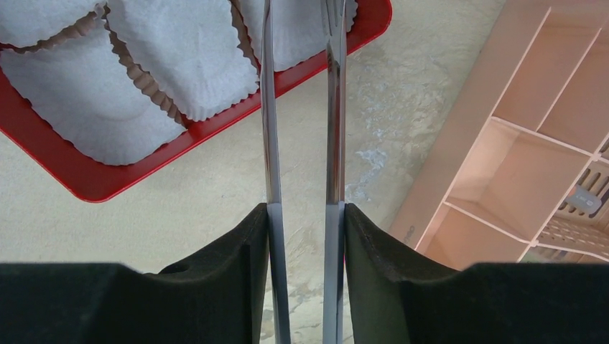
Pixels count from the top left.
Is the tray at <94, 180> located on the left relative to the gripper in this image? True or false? true
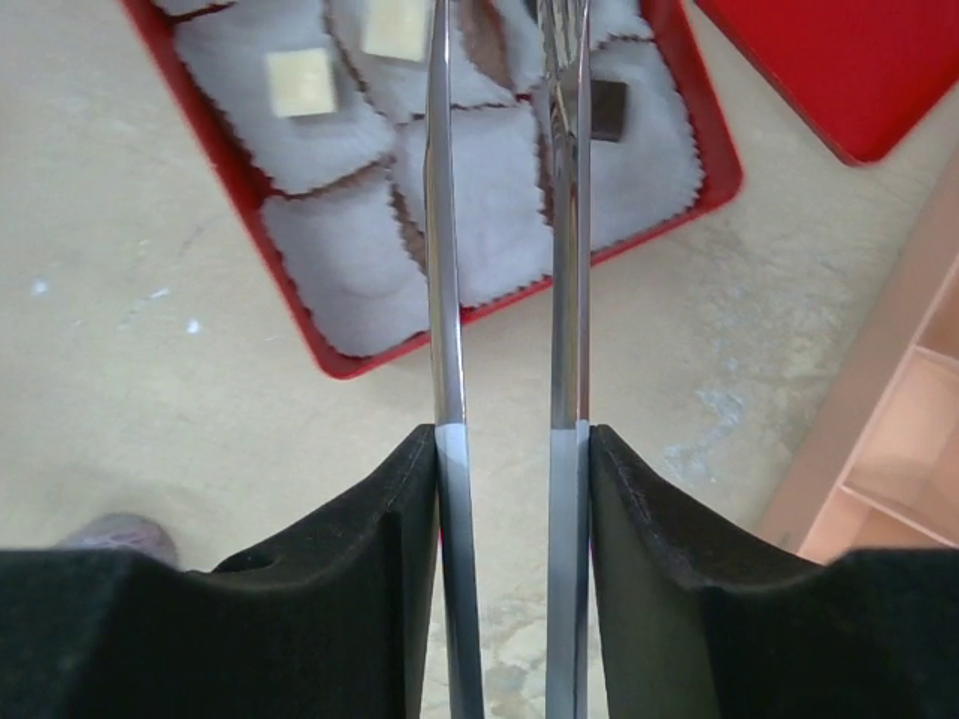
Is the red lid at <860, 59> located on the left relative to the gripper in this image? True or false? false
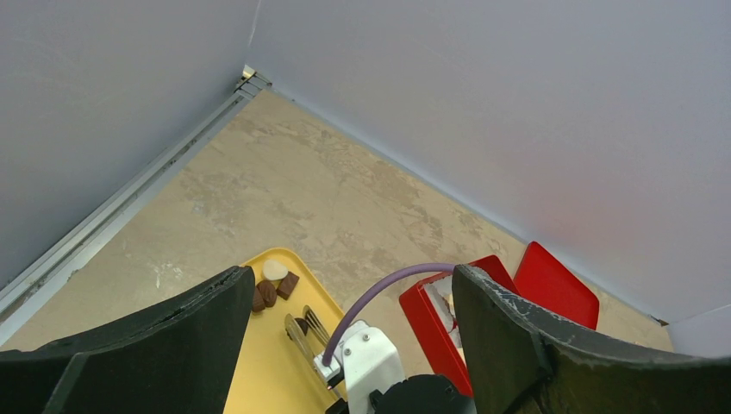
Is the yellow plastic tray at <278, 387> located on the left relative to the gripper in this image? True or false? true
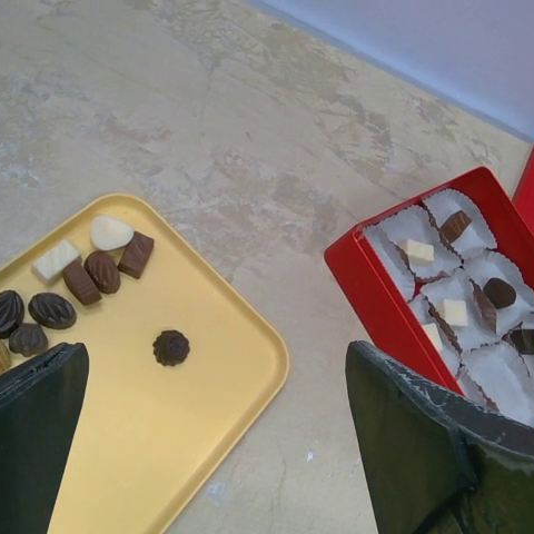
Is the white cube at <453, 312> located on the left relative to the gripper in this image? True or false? false
